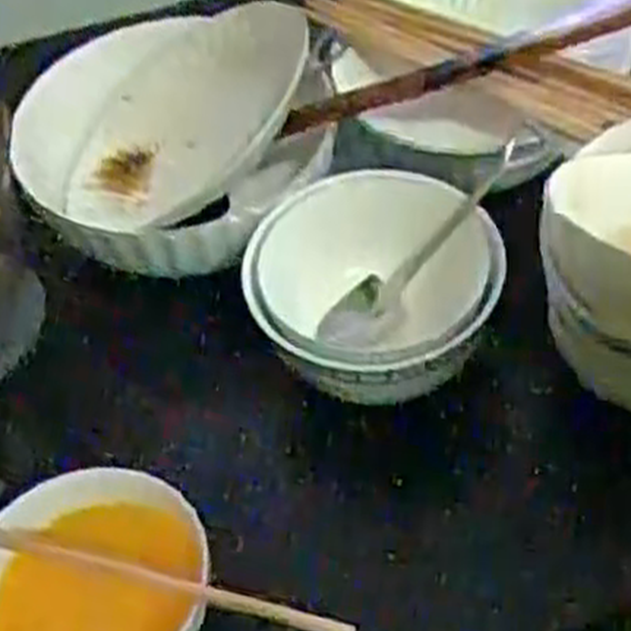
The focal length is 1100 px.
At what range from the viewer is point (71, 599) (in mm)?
516

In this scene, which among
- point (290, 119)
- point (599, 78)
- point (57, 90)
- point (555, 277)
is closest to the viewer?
point (555, 277)

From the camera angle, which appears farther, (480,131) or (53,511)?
(480,131)

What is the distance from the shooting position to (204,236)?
63.1 cm

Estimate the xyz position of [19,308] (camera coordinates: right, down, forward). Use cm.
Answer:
(-16.8, -0.5, 64.0)

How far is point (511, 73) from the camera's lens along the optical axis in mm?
609

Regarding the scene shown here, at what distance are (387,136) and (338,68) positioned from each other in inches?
2.86

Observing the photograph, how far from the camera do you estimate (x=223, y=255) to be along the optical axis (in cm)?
64.5

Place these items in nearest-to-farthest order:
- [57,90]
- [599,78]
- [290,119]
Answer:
1. [599,78]
2. [290,119]
3. [57,90]

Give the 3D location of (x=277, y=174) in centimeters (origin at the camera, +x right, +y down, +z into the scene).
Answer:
(-2.4, -8.9, 69.9)

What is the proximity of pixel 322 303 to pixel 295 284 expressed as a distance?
0.02 metres

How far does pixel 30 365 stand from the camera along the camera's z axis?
2.118ft

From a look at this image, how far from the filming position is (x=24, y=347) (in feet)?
2.11

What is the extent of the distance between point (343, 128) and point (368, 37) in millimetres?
88

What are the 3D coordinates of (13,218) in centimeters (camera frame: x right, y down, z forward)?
(-16.9, -5.5, 63.0)

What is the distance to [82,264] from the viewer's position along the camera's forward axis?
64.3 cm

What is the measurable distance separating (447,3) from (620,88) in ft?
0.68

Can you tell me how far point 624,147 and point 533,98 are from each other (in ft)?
0.29

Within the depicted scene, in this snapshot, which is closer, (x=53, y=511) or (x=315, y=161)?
(x=53, y=511)

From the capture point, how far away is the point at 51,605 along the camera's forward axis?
516mm

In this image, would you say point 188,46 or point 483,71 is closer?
point 483,71

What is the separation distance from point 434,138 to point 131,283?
19.7 centimetres

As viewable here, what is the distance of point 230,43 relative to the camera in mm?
693
